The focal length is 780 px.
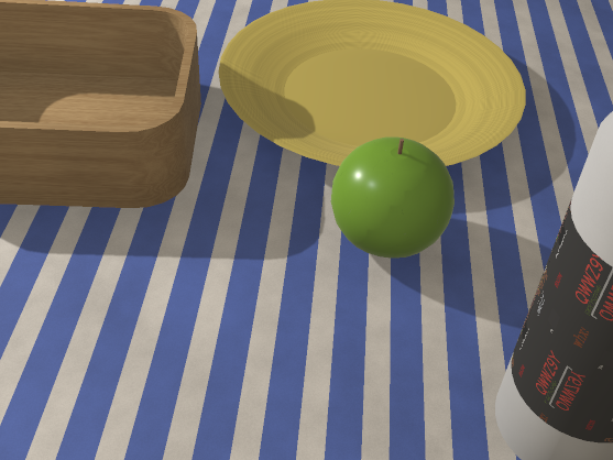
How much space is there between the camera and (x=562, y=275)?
0.333 meters

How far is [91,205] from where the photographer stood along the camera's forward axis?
0.532 metres

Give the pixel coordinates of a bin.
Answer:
[45,85]

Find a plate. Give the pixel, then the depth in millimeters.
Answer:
(370, 80), 653 millimeters

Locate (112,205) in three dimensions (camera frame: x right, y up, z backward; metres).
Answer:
(-0.131, 0.017, -0.532)

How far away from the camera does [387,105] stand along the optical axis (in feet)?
2.064

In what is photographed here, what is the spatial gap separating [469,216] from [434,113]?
0.116 m

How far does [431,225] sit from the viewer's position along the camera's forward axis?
0.471 meters

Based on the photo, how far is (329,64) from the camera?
0.668 m

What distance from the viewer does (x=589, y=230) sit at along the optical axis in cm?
30.8

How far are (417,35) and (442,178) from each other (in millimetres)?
261

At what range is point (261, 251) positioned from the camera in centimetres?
51.0

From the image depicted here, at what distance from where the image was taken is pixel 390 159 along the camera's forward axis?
47.0 centimetres

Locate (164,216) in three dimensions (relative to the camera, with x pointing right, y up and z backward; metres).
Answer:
(-0.096, 0.009, -0.529)
